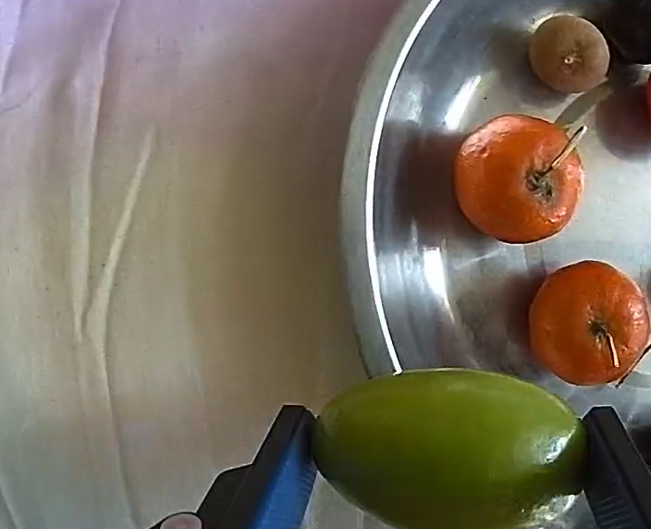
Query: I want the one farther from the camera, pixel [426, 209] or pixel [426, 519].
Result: The farther one is pixel [426, 209].
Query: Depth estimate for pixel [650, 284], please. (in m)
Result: I'd estimate 0.163 m.
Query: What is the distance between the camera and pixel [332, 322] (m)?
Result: Pixel [332, 322] sits about 0.160 m away.
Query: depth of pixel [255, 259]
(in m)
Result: Around 0.159 m.
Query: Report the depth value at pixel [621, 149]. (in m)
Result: About 0.162 m from the camera.
